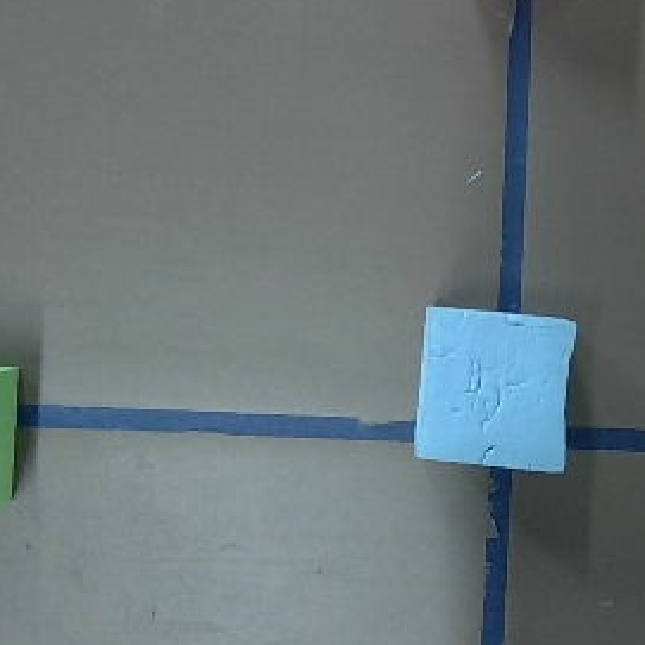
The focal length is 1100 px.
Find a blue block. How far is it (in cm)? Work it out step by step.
Position in the image: (496, 367)
Endpoints: (489, 464), (502, 315)
Size in pixels = √((502 − 489)² + (464 − 315)²) = 150 px
Physical size ≈ 5.8 cm
Depth = focal length × physical size / size in pixels = 1100 × 5.8 / 150 = 42.5 cm
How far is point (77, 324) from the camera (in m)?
0.485
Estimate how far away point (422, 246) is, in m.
0.485
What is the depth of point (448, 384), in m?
0.428
